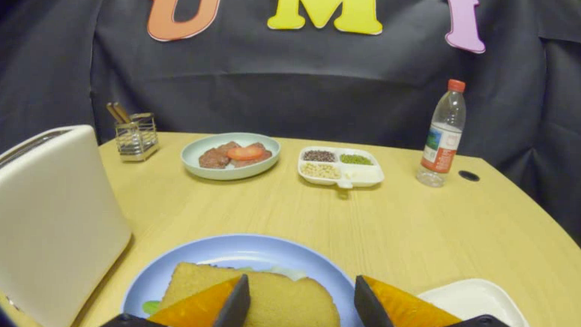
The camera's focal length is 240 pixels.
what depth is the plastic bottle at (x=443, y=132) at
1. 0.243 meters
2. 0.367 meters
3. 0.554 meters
2. 0.367 meters
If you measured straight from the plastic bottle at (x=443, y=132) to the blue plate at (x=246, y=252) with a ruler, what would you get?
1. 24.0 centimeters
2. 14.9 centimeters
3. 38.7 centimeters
3. 38.7 centimeters
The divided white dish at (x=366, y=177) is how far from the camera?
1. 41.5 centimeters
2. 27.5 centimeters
1. 41.5 centimeters
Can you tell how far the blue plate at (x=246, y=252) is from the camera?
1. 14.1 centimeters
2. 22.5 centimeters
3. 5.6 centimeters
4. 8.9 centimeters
2. 22.5 centimeters
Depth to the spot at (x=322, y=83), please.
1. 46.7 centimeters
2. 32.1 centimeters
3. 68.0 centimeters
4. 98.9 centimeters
3. 68.0 centimeters
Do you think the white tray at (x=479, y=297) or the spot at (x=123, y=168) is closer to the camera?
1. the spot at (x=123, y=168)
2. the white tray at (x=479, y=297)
2. the white tray at (x=479, y=297)
